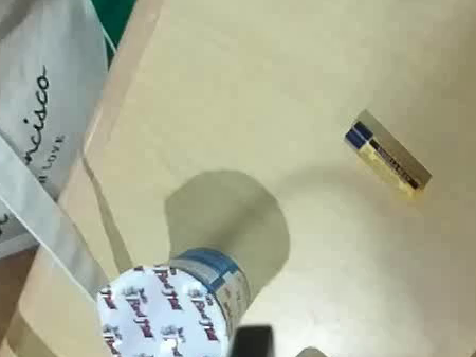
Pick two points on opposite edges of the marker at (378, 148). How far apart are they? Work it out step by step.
Real span: about 6.8 cm
Endpoints: (353, 123), (421, 191)
Apparent span = sqrt((421 - 353)^2 + (191 - 123)^2) = 96 px
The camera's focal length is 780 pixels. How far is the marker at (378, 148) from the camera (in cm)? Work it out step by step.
Distance from the camera = focal length * real span / apparent span = 780 * 6.8 / 96 = 55.2 cm
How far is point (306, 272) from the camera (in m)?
0.606
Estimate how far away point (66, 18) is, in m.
0.637
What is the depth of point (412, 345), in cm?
60.8
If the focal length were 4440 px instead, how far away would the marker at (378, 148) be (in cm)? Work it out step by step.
Distance from the camera = focal length * real span / apparent span = 4440 * 6.8 / 96 = 314.5 cm
